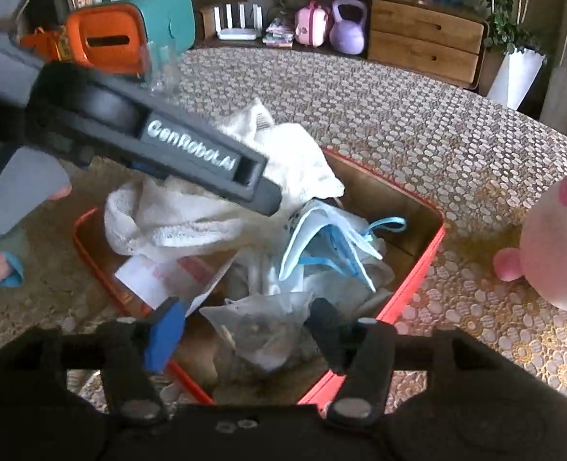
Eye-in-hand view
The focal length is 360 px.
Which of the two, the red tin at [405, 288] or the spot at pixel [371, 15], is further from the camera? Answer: spot at pixel [371, 15]
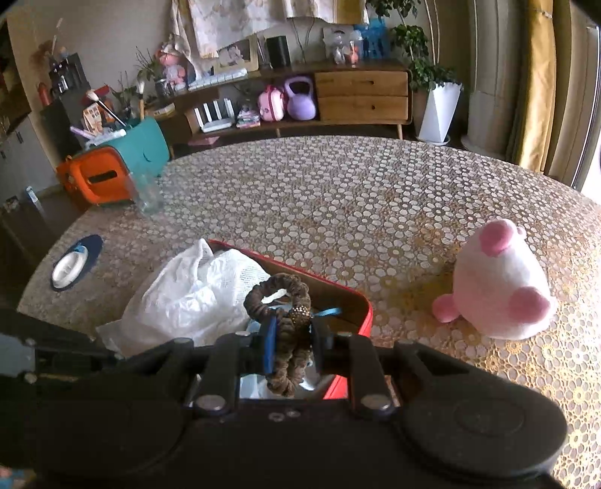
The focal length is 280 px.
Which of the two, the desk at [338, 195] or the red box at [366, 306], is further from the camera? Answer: desk
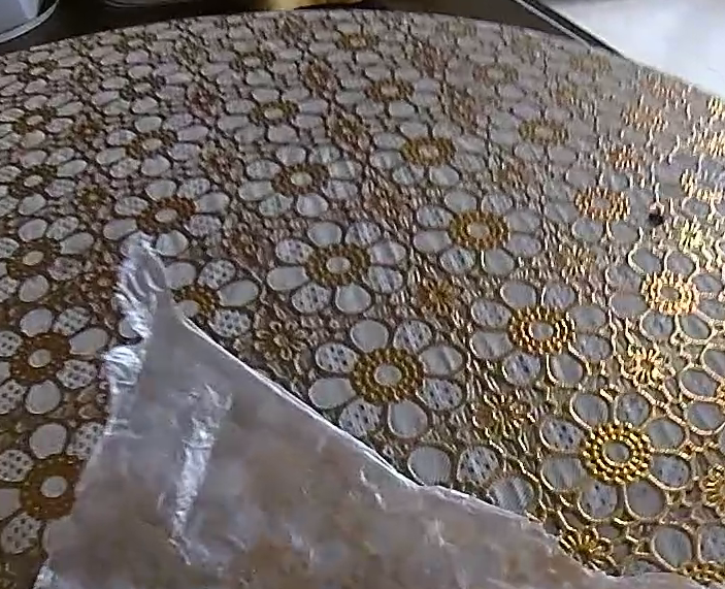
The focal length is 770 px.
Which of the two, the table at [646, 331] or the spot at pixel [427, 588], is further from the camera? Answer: table at [646, 331]
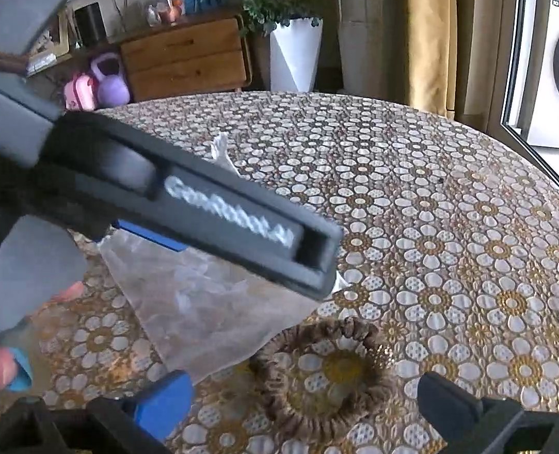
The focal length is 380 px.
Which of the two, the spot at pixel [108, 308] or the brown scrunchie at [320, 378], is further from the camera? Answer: spot at pixel [108, 308]
